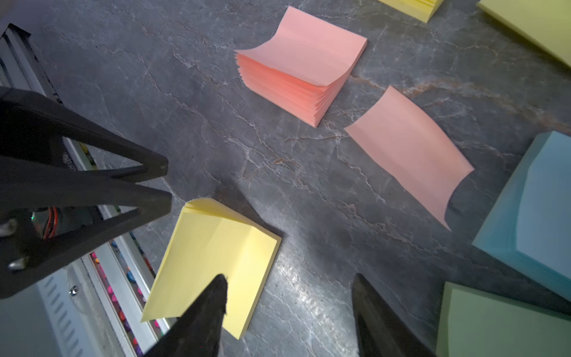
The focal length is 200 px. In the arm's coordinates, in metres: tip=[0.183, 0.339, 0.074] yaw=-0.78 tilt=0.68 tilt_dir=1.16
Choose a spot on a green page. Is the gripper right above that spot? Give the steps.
Green page: at (490, 325)
Going straight down, the gripper lands at: (310, 257)
Offset right in the image: about 0.107 m
Offset up in the image: about -0.027 m
Image right, in the arm's axes = (cos(yaw), sin(yaw)) = (cos(-0.78), sin(-0.78)) = (0.711, -0.703)
Image up, in the arm's axes = (-sin(yaw), cos(yaw)) = (0.703, 0.711)
Move = offset right * image right + offset up * image up = 0.107 * (0.711, -0.703) + (-0.027) * (0.703, 0.711) = (0.057, -0.094) m
Target = tip + move = (0.183, 0.339) + (0.057, -0.094) = (0.240, 0.245) m
Length of the move = sqrt(0.057^2 + (-0.094)^2) = 0.110 m
Lined up (within 0.02 m)? 0.110 >= 0.02, so no
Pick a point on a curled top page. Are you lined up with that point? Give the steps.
Curled top page: at (397, 134)
Going straight down, the gripper lands at: (310, 257)
Offset right in the image: about 0.066 m
Offset up in the image: about 0.086 m
Image right, in the arm's axes = (cos(yaw), sin(yaw)) = (cos(-0.78), sin(-0.78)) = (0.711, -0.703)
Image up, in the arm's axes = (-sin(yaw), cos(yaw)) = (0.703, 0.711)
Move = offset right * image right + offset up * image up = 0.066 * (0.711, -0.703) + 0.086 * (0.703, 0.711) = (0.107, 0.015) m
Target = tip + move = (0.183, 0.339) + (0.107, 0.015) = (0.290, 0.354) m
Length of the move = sqrt(0.107^2 + 0.015^2) = 0.108 m
Lined up (within 0.02 m)? 0.108 >= 0.02, so no
